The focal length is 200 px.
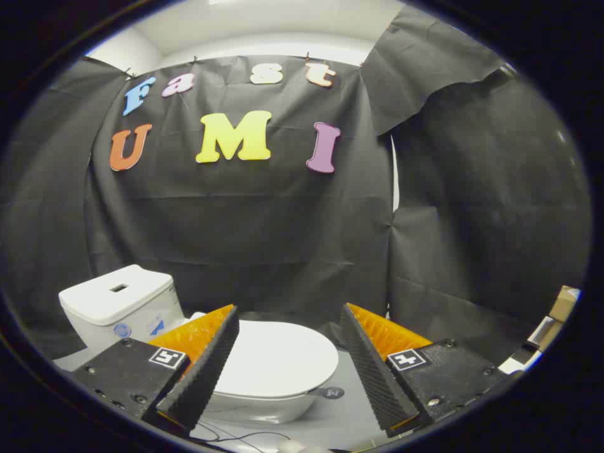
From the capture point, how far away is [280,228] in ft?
3.48

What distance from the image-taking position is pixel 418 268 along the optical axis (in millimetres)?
812

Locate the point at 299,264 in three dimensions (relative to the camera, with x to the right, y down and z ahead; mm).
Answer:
(-11, 241, 1107)

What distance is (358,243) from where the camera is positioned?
42.65 inches

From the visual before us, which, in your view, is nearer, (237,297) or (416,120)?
(416,120)

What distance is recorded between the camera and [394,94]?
72.1 cm

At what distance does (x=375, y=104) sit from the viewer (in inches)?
33.86

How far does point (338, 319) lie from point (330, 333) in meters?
0.12

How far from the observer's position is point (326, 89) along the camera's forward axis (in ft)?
3.04

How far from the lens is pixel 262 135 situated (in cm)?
96.1

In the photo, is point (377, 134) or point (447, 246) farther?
point (377, 134)

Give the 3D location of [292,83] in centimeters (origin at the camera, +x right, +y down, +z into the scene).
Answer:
(-4.4, -98.2, 91.6)

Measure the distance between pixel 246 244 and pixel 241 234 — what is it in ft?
0.21

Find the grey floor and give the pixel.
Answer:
[352, 415]

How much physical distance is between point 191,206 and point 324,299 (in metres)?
0.98

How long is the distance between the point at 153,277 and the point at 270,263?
2.145 feet

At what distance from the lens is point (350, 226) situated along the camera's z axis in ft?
3.59

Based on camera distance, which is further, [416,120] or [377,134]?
[377,134]
